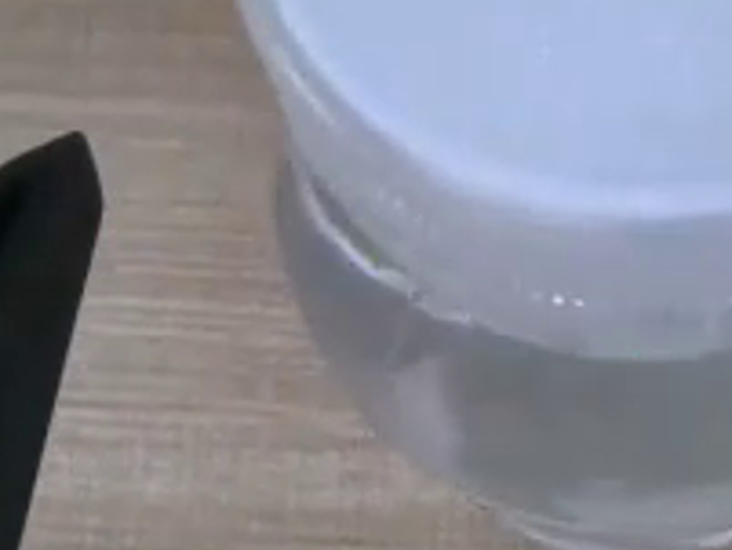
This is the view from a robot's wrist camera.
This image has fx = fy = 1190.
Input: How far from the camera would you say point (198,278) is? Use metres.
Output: 0.259
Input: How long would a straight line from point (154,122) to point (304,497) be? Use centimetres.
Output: 9.2
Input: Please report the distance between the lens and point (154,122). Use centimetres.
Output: 27.2
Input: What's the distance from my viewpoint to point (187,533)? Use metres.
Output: 0.244
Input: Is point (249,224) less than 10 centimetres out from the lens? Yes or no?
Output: no
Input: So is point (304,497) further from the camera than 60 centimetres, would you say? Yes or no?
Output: no
